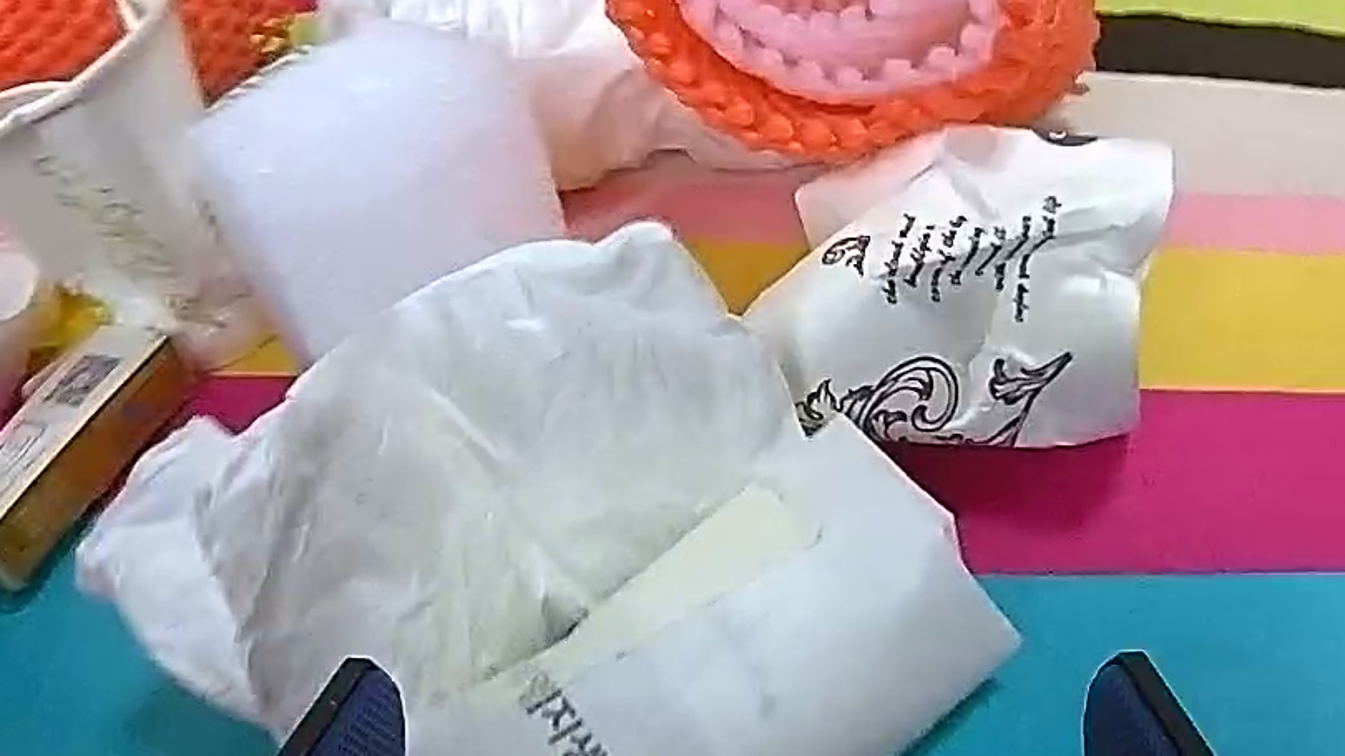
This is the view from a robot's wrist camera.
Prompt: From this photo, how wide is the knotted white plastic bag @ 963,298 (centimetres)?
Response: 5.3 cm.

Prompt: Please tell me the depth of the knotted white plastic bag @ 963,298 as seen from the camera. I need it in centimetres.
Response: 14.6 cm.

